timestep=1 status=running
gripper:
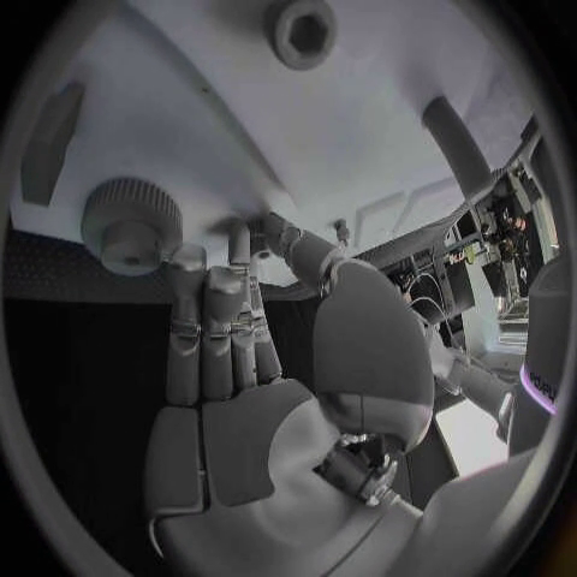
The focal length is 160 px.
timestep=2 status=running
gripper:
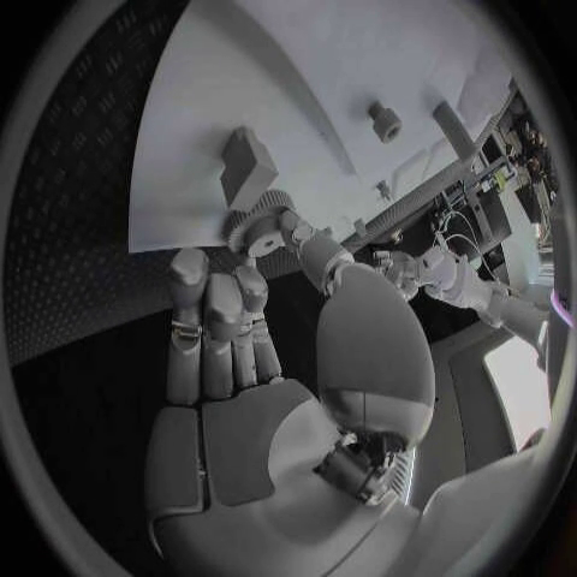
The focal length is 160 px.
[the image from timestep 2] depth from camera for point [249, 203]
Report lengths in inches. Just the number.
2.7
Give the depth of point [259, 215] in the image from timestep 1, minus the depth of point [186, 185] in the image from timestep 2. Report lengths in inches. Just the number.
1.7
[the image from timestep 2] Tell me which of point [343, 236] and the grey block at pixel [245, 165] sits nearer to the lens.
grey block at pixel [245, 165]
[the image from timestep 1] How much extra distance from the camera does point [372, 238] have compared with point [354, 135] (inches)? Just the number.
6.0
